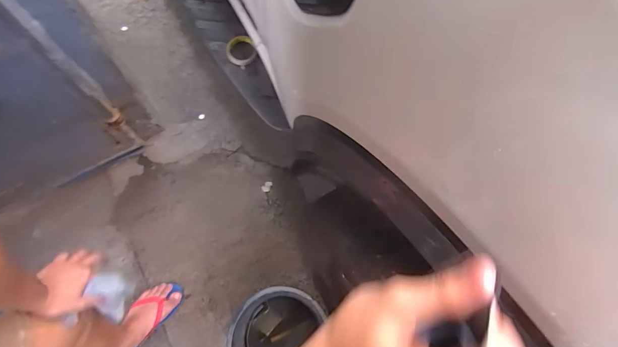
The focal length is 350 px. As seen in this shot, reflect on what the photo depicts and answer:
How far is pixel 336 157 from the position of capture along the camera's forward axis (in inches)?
51.81

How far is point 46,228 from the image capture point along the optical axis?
1131 millimetres

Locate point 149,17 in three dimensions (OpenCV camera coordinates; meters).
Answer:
(-0.689, -0.670, 1.487)

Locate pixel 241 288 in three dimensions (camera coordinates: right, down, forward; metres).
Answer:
(-0.224, 0.381, 1.167)

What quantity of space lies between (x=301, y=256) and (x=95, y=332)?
605 millimetres

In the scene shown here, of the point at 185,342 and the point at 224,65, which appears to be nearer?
the point at 224,65

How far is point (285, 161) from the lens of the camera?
1335mm

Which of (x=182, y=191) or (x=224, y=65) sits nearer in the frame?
(x=224, y=65)

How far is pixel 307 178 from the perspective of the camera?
51.43 inches

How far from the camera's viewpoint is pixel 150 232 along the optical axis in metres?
1.21

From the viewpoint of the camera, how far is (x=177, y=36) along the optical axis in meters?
1.48

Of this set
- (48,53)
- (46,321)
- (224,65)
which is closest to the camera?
(46,321)

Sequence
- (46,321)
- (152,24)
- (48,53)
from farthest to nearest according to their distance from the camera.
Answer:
(152,24) > (48,53) > (46,321)

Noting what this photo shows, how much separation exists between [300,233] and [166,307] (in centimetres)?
48.2

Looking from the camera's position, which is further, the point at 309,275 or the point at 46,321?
the point at 309,275

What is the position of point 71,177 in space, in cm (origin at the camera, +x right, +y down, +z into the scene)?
(-81.7, 1.3, 119.4)

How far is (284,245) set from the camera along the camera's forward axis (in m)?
1.21

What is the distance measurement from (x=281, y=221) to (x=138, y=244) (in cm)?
48.9

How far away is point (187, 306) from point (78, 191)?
560 mm

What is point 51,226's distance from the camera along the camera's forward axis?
1139 millimetres

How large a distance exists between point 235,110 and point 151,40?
499 millimetres

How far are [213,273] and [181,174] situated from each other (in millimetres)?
382

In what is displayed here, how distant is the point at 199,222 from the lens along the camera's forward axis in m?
1.25
